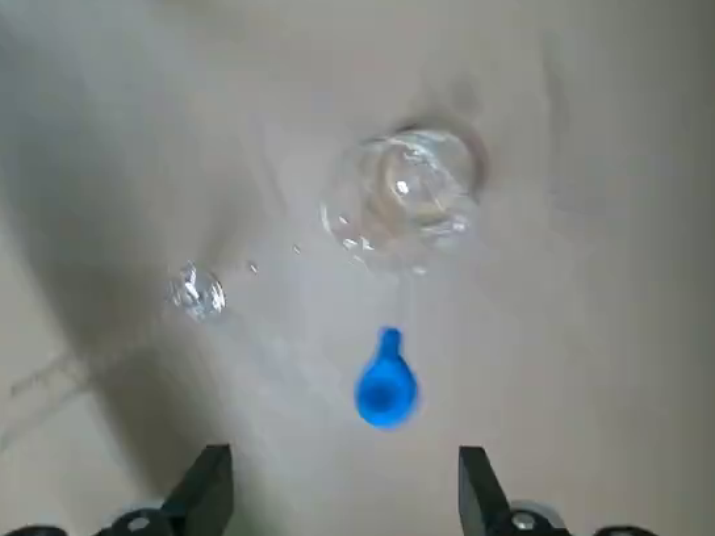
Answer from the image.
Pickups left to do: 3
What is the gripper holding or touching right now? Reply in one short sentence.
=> The gripper isn't holding or touching anything.
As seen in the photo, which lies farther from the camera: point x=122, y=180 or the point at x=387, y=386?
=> point x=122, y=180
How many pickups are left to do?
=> 3 pickups
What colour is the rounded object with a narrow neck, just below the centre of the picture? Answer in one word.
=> Blue
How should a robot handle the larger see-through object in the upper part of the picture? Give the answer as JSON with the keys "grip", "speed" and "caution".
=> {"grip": "gentle", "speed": "slow", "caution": "It may be fragile, and its clear edges are hard to see"}
